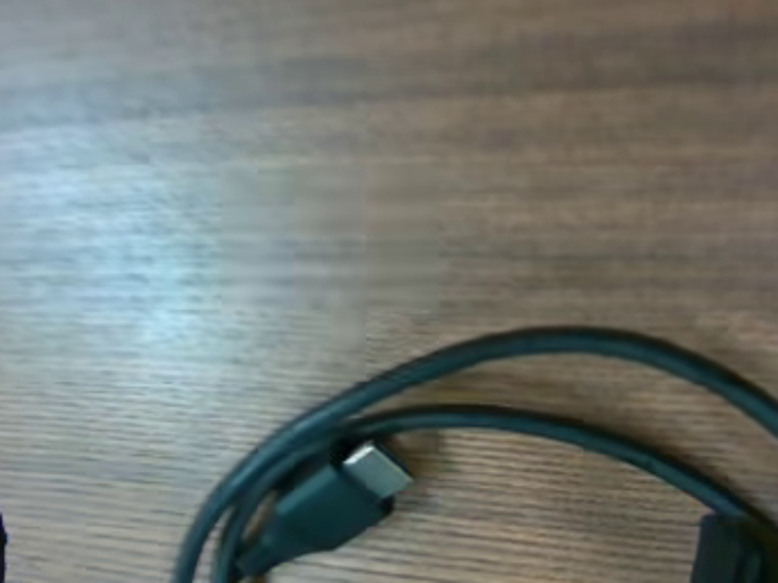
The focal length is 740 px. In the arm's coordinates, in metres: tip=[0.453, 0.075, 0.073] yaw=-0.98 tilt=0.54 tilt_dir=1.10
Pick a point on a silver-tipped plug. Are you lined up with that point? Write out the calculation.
Silver-tipped plug: pixel (374, 471)
Spot straight below the gripper: (458, 441)
Gap right in the image ≈ -0.017 m
Gap up in the image ≈ -0.005 m
Image right, in the arm's axes = (cos(yaw), sin(yaw)) = (cos(-0.98), sin(-0.98)) = (0.557, -0.830)
Image up, in the arm's axes = (-sin(yaw), cos(yaw)) = (0.830, 0.557)
Move = gap right * image right + gap up * image up = -0.017 * (0.557, -0.830) + (-0.005) * (0.830, 0.557) = (-0.014, 0.011) m
New position = tip + move = (0.453, 0.075) + (-0.014, 0.011) = (0.439, 0.086) m
Length of the move = sqrt((-0.014)^2 + 0.011^2) = 0.018 m
Lined up (within 0.02 m)? 0.018 < 0.02, so yes
